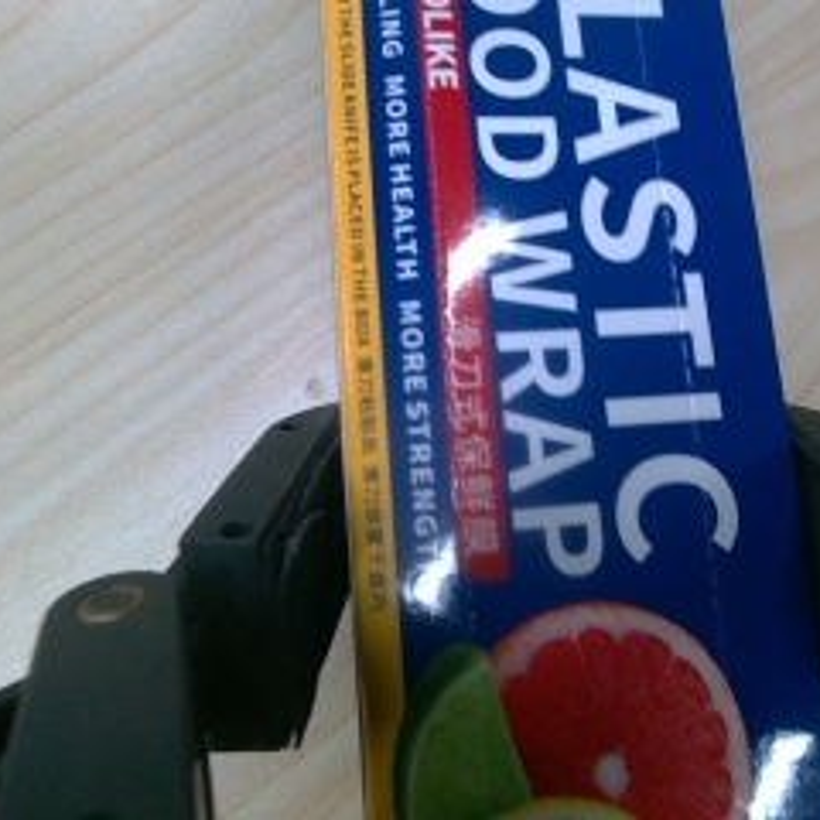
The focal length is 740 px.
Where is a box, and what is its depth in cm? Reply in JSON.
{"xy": [592, 667], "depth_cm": 7.8}
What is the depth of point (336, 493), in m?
0.089
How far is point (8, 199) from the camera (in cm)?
13.5
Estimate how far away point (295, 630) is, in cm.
7.4
